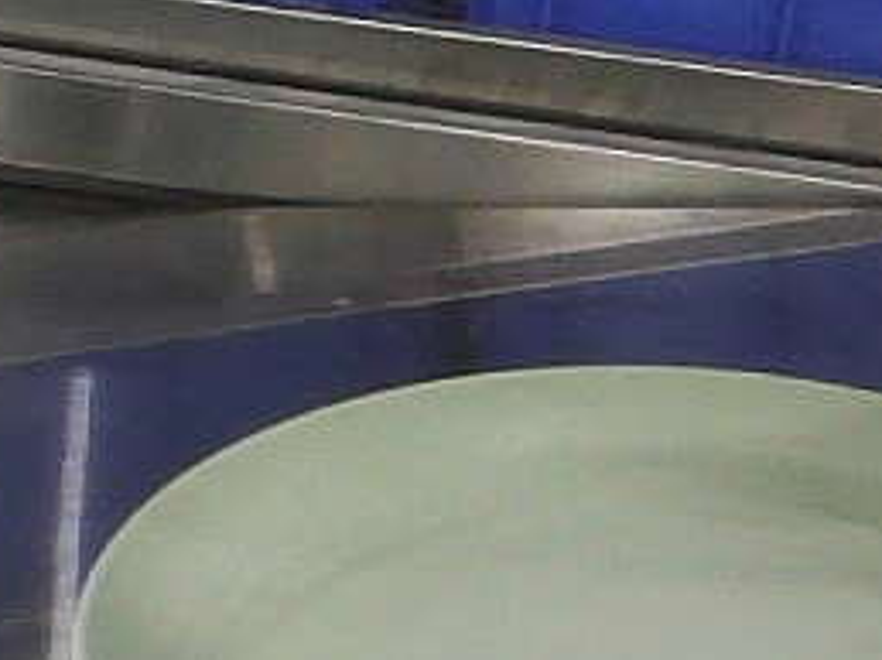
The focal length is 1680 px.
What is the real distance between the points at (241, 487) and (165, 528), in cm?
2.8
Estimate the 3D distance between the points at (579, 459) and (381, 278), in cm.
28.0
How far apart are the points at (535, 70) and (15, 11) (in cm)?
21.6
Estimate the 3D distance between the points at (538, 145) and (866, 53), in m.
0.148
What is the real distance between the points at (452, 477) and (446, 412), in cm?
1.6
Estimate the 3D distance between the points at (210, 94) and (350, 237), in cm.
8.8
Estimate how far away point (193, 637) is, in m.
0.348
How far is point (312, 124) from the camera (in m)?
0.701
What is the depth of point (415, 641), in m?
0.360
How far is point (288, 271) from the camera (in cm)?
68.1
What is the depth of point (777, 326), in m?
0.749
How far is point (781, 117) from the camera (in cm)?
68.5
